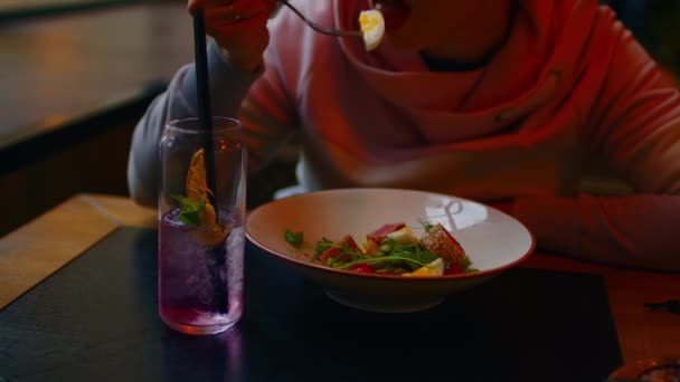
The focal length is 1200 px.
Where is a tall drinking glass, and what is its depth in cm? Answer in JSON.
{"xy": [200, 227], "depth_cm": 83.9}
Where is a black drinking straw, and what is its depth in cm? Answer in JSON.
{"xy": [207, 149], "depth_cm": 84.7}
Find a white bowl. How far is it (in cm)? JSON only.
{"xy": [376, 211], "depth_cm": 103.0}
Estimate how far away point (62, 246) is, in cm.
103.1
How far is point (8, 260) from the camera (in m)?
0.987
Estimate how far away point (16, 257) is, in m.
0.996
